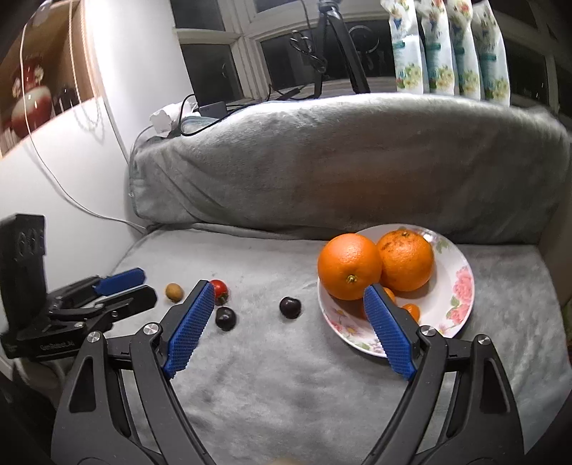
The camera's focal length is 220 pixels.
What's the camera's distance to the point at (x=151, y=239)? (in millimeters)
Its depth is about 458 millimeters.
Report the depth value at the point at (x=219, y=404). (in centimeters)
16.1 centimeters.
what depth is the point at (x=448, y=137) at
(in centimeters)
I'd estimate 18.0 centimeters.
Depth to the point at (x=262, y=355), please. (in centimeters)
Depth: 20.6 centimeters.
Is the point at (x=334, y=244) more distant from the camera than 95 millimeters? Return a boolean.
true
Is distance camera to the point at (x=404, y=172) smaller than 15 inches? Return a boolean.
true
